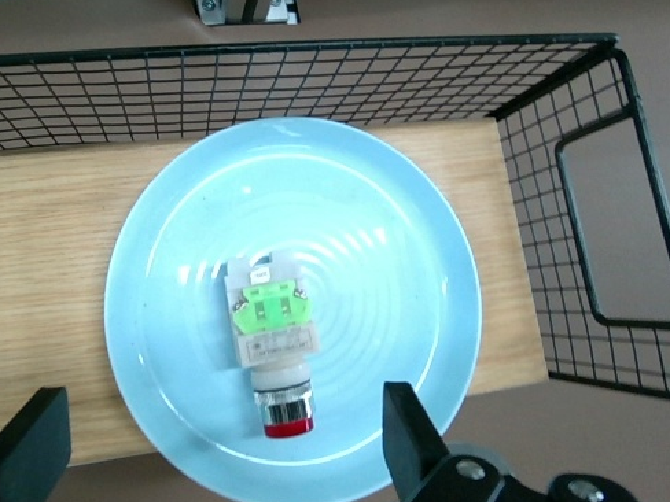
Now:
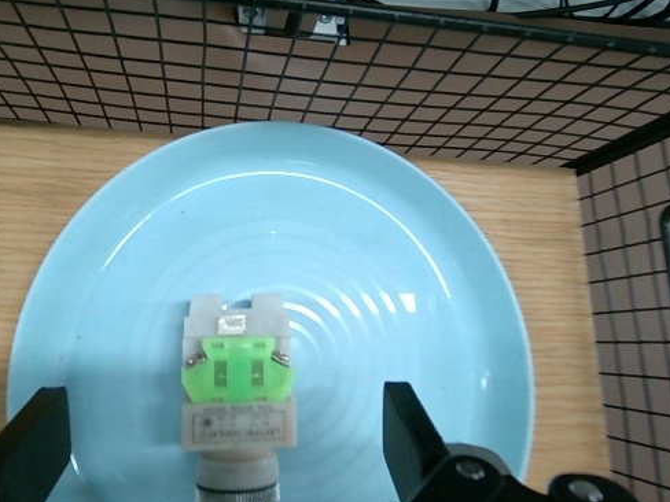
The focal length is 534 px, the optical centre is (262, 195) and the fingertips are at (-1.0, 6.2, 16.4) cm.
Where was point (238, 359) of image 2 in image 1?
[270, 299]
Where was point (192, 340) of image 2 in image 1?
[234, 292]
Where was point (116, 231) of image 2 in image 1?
[157, 222]
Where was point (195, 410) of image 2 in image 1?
[247, 339]
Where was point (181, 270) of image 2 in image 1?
[211, 242]
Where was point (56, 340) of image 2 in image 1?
[130, 310]
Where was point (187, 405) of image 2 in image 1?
[240, 336]
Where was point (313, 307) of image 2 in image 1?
[314, 253]
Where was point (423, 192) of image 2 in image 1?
[384, 156]
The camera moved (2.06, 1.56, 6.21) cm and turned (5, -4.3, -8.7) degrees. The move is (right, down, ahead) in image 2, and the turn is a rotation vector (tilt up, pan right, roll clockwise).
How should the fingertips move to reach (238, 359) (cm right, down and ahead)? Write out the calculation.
In image 1: (270, 299)
Lens distortion: small
Without the rotation = (270, 299) rotated by (-5, 4.3, 8.7) degrees = (291, 352)
Parallax in x = 291 − 238 = 53 px
Pixels from centre = 291 − 262 = 29 px
Depth = (focal length × move right − pixels from centre × move ahead) / parallax = (534 × 2.06 − 29 × 6.21) / 53 = (1100.04 − 180.09) / 53 = 919.95 / 53 = 17.4 cm
Right of the camera = (x − centre x) × depth / focal length = (238 − 262) × 17.4 / 534 = -0.8 cm
Down from the camera = (y − centre y) × depth / focal length = (359 − 195) × 17.4 / 534 = 5.3 cm
From the fingertips = (right, down, depth) − fingertips = (-0.8, 5.3, 17.4) − (-1.0, 6.2, 16.4) = (0.2, -0.9, 1.0) cm
Between the fingers? maybe
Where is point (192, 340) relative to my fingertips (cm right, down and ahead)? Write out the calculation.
In image 1: (234, 292)
Lens distortion: small
Without the rotation = (234, 292) rotated by (-5, 4.3, 8.7) degrees = (256, 338)
Parallax in x = 256 − 192 = 64 px
Pixels from centre = 256 − 262 = -6 px
Depth = (focal length × move right − pixels from centre × move ahead) / parallax = (534 × 2.06 − (-6) × 6.21) / 64 = (1100.04 − (-37.26)) / 64 = 1137.3 / 64 = 17.8 cm
Right of the camera = (x − centre x) × depth / focal length = (192 − 262) × 17.8 / 534 = -2.3 cm
Down from the camera = (y − centre y) × depth / focal length = (340 − 195) × 17.8 / 534 = 4.8 cm
From the fingertips = (right, down, depth) − fingertips = (-2.3, 4.8, 17.8) − (-1.0, 6.2, 16.4) = (-1.3, -1.4, 1.4) cm
Between the fingers? maybe
